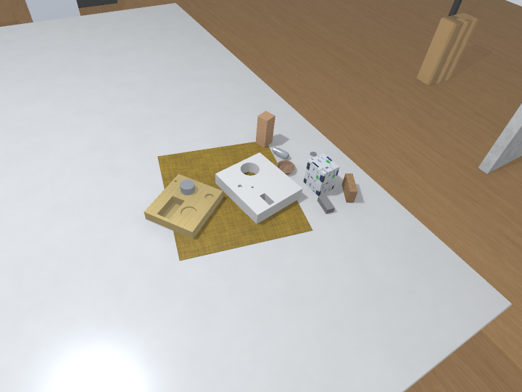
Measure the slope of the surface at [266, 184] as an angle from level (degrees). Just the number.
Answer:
0
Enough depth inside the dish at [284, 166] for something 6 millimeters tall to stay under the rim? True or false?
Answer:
true
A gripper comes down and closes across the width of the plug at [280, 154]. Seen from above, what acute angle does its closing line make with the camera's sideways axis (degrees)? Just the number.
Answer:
59
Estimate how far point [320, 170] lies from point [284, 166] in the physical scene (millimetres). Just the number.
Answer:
139
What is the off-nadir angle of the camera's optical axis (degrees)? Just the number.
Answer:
43
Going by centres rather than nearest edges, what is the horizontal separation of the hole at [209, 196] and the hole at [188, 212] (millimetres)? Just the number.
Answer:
66
